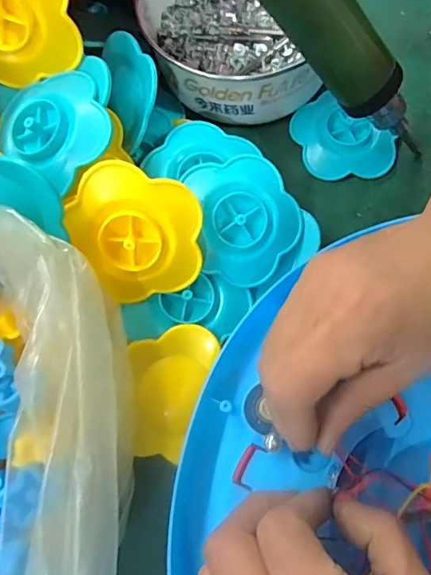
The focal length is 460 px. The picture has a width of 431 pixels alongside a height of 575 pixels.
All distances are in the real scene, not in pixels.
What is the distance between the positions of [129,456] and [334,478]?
0.12 metres

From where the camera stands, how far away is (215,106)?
33.8cm

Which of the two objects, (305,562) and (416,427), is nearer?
(305,562)

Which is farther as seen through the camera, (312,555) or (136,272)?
(136,272)

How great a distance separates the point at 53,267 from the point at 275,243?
13.5 cm

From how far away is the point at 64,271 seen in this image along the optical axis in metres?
0.23

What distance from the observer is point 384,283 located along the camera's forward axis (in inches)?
6.45

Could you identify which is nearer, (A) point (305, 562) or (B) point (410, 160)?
(A) point (305, 562)

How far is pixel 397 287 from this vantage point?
0.535ft

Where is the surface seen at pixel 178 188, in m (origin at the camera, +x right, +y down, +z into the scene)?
(-0.019, -0.054, 0.262)

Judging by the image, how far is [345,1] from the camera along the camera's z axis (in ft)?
0.84

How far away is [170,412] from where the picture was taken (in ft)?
0.94

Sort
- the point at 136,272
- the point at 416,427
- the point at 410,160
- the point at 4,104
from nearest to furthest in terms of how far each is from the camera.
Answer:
the point at 416,427 → the point at 136,272 → the point at 4,104 → the point at 410,160

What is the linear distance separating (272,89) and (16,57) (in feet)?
0.51

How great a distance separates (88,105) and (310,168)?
0.510 feet

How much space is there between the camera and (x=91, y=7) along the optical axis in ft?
1.22

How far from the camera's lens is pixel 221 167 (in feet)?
0.95

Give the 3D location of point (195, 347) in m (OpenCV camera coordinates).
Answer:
(-0.011, 0.038, 0.288)

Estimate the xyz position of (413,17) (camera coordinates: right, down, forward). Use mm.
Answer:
(166, -225, 377)

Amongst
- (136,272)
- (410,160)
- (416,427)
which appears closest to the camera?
(416,427)

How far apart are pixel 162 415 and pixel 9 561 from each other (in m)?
0.10

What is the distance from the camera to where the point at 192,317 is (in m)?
0.29

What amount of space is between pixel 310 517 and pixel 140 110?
0.26 metres
